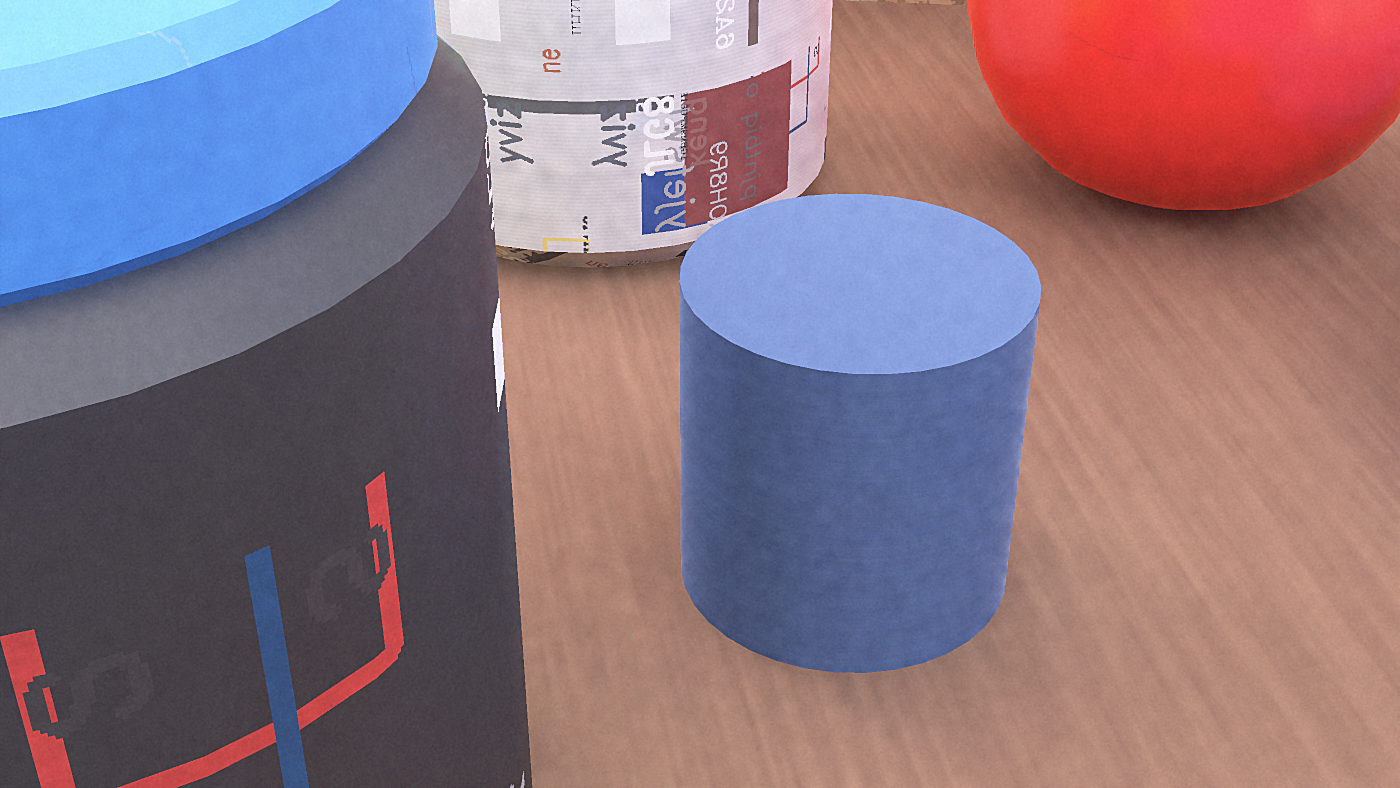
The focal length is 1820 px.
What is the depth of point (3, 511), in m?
0.112
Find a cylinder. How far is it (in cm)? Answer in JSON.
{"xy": [852, 427], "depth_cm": 19.1}
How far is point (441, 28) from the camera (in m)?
0.266
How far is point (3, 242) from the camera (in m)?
0.107
